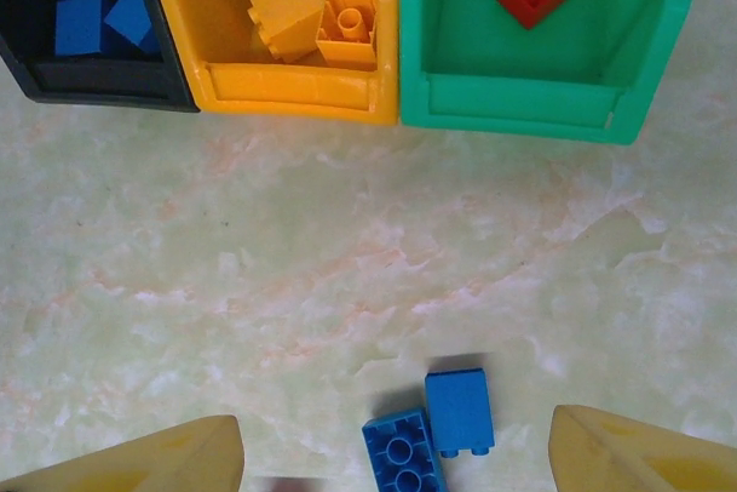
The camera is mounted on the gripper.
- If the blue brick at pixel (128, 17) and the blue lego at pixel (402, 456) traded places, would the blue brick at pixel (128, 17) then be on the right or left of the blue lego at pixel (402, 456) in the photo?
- right
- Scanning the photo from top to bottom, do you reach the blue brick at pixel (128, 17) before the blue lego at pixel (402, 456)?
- yes
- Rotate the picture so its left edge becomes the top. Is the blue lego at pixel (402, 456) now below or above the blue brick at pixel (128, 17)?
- below
